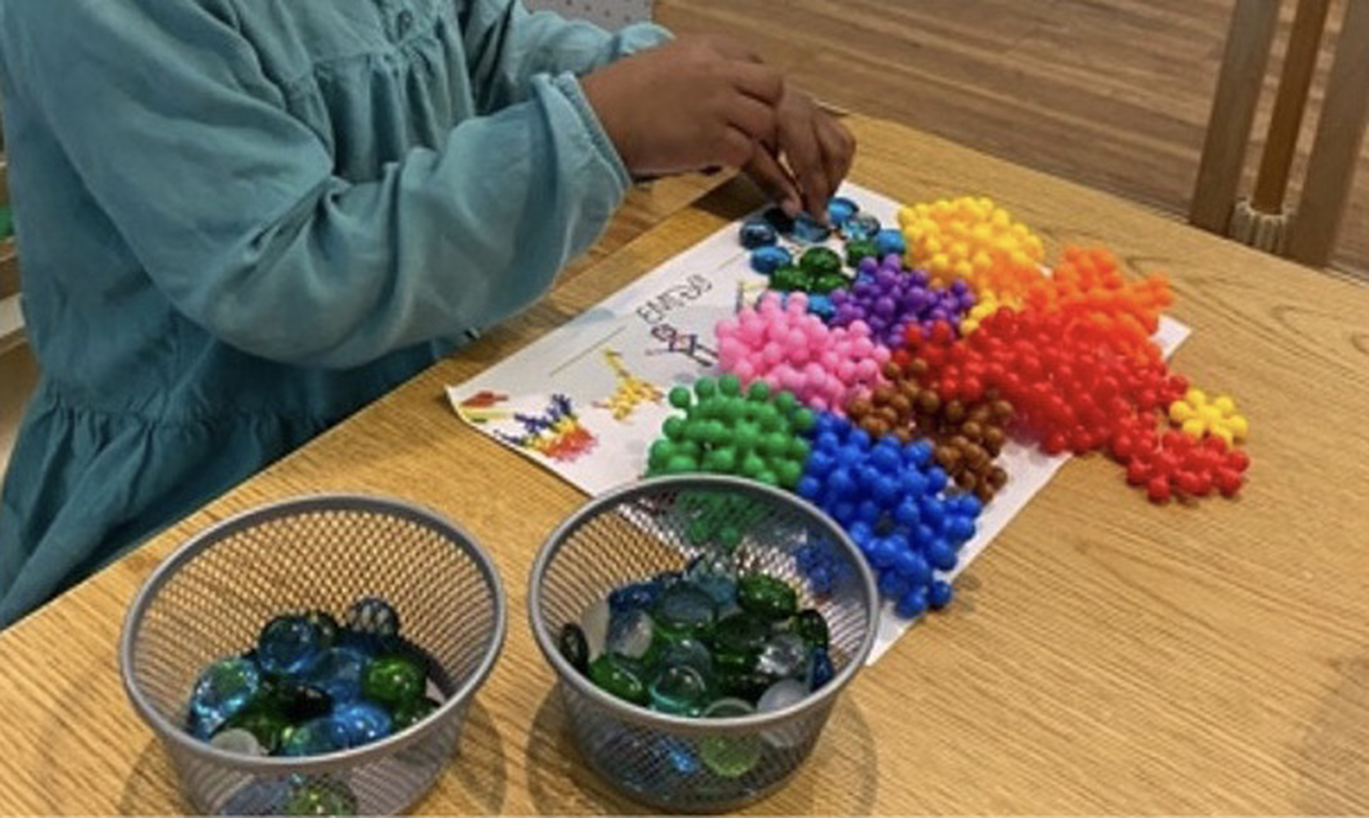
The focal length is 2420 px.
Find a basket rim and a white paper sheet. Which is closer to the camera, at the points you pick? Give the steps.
Basket rim: pixel (341, 755), depth ≈ 88.1 cm
White paper sheet: pixel (678, 361), depth ≈ 119.0 cm
Compare the depths: 88.1 < 119.0
Answer: basket rim
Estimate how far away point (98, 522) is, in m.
1.219
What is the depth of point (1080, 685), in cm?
100.5
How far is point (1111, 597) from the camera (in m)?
1.053
